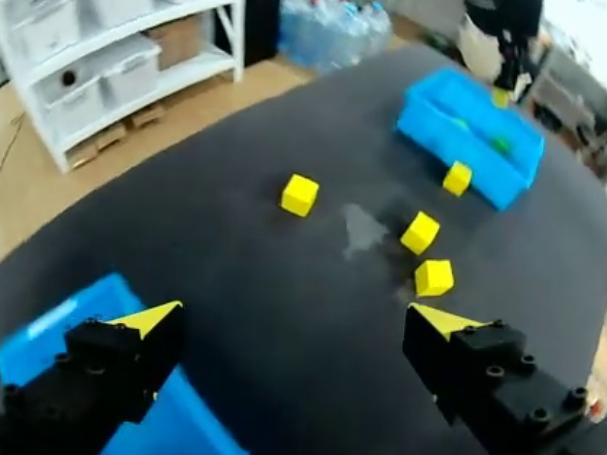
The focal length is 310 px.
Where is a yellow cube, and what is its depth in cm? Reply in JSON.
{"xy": [300, 193], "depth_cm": 33.6}
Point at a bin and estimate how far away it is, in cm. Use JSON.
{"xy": [455, 103], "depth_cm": 50.4}
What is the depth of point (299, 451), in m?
0.202
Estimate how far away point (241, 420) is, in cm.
21.6
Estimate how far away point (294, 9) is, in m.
1.616
